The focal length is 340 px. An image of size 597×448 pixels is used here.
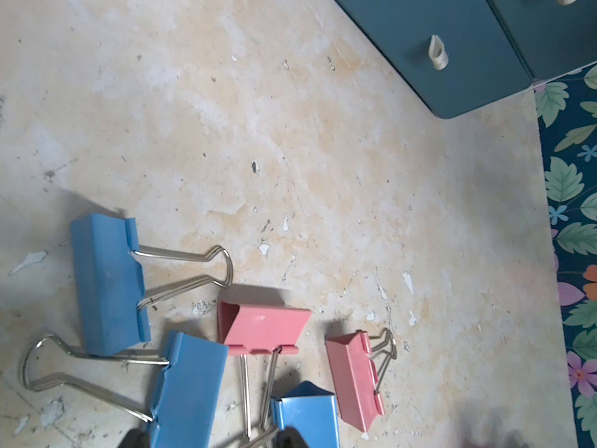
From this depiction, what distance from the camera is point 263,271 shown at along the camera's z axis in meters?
0.199

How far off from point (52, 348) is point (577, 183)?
833 mm

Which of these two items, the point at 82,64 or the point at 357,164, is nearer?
the point at 82,64

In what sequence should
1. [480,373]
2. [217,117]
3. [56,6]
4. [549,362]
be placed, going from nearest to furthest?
[56,6] < [217,117] < [480,373] < [549,362]

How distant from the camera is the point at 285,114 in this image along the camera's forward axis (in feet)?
0.778

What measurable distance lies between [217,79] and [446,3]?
0.197 meters

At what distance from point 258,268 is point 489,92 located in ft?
0.966

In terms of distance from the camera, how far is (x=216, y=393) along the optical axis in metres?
0.141

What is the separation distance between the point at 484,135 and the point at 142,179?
0.478 meters

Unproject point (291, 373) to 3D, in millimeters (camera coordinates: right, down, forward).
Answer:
(-6, 84, 201)

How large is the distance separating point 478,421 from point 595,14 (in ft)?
1.057

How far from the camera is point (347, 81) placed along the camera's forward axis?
300 millimetres

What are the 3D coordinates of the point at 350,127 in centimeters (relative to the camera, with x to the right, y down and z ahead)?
(3.6, -7.0, 29.2)

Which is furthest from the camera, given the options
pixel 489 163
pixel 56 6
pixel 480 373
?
pixel 489 163

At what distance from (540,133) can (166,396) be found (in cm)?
83.7

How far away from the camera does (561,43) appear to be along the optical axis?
1.070 feet

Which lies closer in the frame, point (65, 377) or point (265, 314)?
point (65, 377)

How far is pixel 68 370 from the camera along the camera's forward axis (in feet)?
0.374

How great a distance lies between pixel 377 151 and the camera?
0.314m

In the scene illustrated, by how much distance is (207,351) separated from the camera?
0.479 ft

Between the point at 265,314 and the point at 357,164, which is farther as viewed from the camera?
the point at 357,164

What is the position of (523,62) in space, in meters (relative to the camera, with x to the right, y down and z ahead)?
(0.177, -0.122, 0.344)

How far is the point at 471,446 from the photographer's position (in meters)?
0.348
